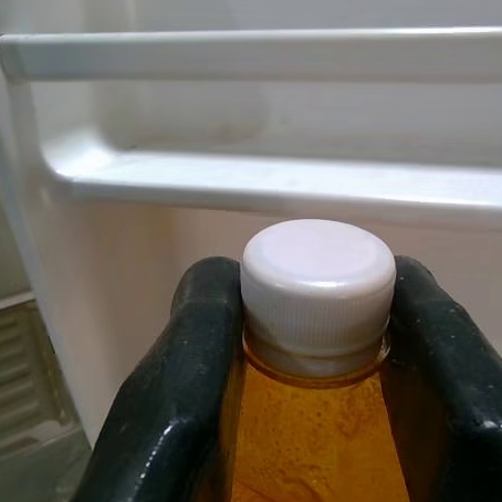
Sweeping your gaze down the frame from its upper edge, which would you notice first, the orange-filled bottle near (316, 464) or the white cap near (316, 275)?
=> the white cap
In image coordinates where y increases downward, which object has the smaller y value: the orange-filled bottle near (316, 464) or the white cap near (316, 275)?
=> the white cap
